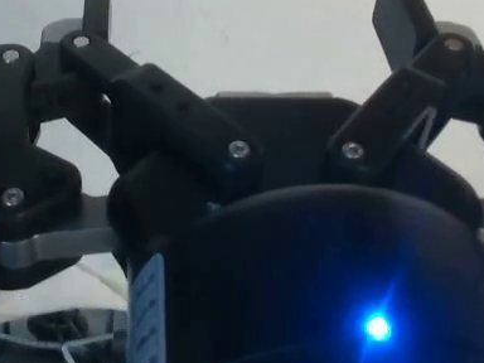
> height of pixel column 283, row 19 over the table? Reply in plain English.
Measured up from the table, pixel column 283, row 19 is at 0.0 cm.
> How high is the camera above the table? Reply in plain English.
The camera is 50.0 cm above the table.
